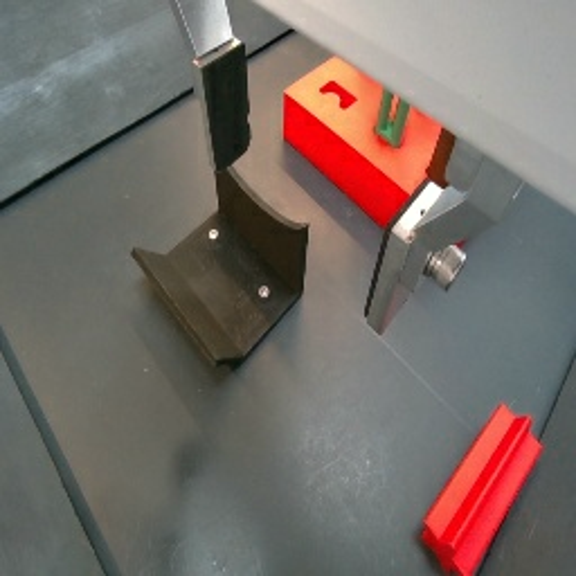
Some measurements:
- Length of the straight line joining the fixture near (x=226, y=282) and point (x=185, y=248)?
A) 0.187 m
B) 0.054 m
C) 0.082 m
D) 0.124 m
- B
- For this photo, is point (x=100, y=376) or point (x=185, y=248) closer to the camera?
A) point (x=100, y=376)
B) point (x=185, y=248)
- A
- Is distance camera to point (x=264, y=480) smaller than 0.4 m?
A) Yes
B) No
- A
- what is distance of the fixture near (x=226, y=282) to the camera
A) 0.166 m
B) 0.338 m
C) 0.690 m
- B
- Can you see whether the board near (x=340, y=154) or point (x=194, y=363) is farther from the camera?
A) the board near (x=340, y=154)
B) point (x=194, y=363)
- A
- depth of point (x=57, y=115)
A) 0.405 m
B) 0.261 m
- A
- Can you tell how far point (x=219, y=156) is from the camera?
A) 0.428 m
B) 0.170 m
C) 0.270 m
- B
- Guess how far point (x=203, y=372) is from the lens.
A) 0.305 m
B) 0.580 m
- A
